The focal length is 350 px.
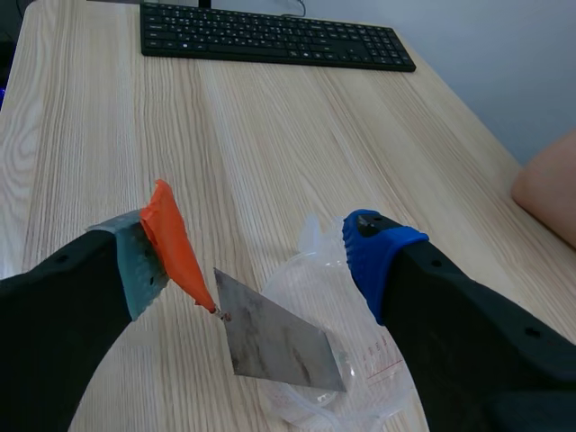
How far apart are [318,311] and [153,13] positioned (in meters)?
0.46

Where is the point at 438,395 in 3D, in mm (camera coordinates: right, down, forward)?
(37, 46, 88)

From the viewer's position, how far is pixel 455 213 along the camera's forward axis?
391 mm

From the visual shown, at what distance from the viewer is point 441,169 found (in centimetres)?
43.4

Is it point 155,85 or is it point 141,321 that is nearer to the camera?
point 141,321

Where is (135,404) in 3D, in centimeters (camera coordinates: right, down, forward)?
(-9.9, 12.0, 21.8)

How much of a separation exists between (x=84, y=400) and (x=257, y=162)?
0.25 m

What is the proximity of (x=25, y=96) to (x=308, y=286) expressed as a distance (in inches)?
13.75

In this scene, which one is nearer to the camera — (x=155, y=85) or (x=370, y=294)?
(x=370, y=294)

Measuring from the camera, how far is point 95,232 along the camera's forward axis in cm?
10.4

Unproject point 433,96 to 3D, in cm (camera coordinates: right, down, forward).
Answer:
(21.7, -18.2, 54.2)

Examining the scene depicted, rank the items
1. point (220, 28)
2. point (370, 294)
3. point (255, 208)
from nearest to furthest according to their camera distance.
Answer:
1. point (370, 294)
2. point (255, 208)
3. point (220, 28)

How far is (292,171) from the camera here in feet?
1.23

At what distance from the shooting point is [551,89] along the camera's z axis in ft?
2.07

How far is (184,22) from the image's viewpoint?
48.6cm

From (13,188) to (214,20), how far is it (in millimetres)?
359

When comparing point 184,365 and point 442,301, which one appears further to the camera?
point 184,365

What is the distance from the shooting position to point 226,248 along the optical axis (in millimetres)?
301

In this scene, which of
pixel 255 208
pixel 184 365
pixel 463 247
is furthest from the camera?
pixel 463 247

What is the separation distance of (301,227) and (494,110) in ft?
1.90

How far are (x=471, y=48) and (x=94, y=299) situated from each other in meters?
0.74

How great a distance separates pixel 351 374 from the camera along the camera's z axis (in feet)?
0.84

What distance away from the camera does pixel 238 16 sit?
53.0cm
